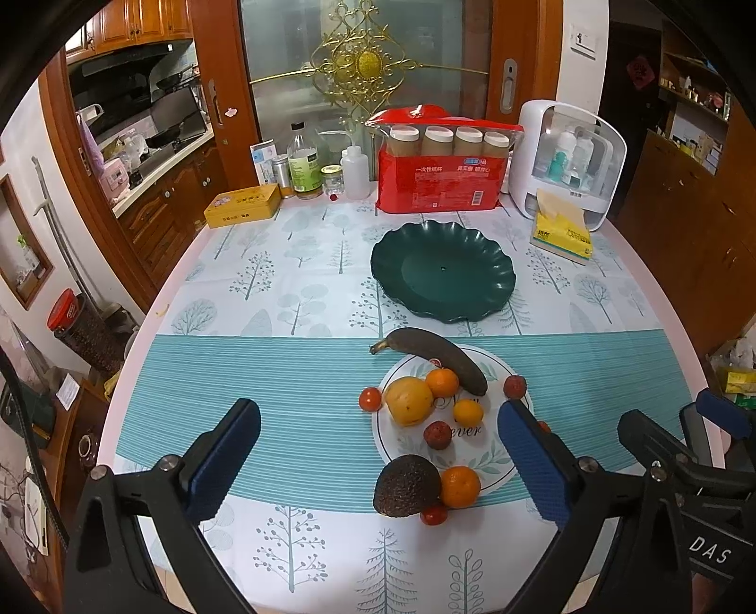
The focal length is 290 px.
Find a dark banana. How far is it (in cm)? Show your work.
Location: (418, 342)
Edge pixels: (387, 336), (484, 376)
Apparent size = √((484 − 387)² + (376 − 336)²) = 105 px
Actual size ≈ 13.4 cm
Distance from the camera = focal length × actual size ÷ apparent size = 290 × 13.4 ÷ 105 = 37.0 cm
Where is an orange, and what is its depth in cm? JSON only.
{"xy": [460, 482], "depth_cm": 24.6}
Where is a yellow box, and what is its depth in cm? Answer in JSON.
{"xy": [253, 203], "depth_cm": 59.2}
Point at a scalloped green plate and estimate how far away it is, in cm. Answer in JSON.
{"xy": [444, 271], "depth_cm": 47.6}
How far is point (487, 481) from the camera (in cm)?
27.3
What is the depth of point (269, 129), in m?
0.614
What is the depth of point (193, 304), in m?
0.459
